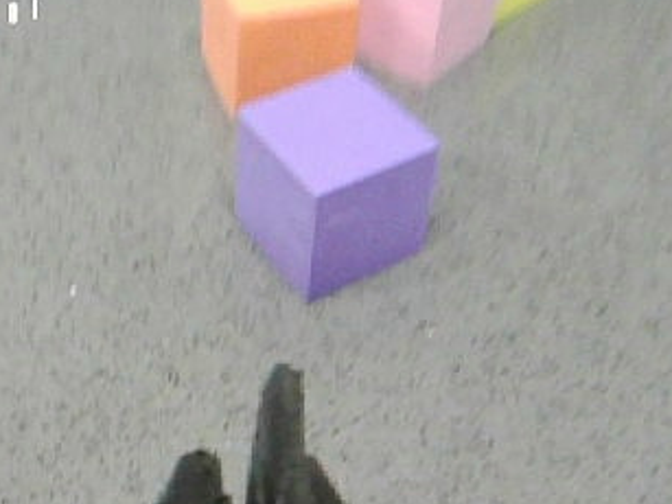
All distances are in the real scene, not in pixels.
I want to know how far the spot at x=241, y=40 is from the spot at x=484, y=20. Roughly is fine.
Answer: approx. 15 cm
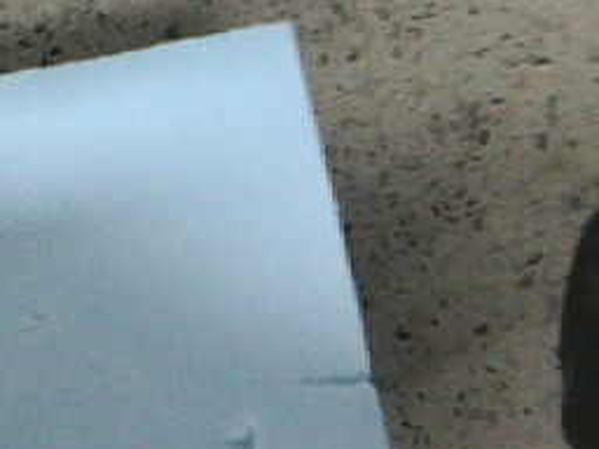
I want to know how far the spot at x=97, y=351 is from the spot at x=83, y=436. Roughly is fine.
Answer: approx. 1 cm
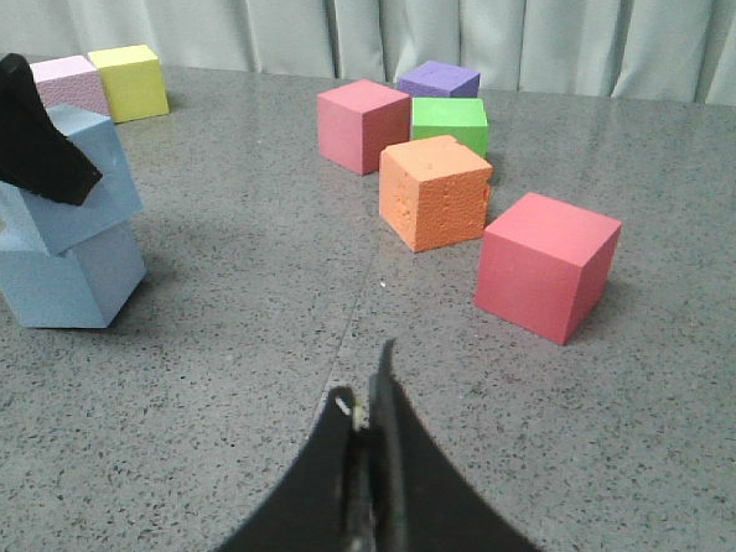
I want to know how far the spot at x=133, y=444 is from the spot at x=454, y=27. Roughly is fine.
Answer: approx. 58 cm
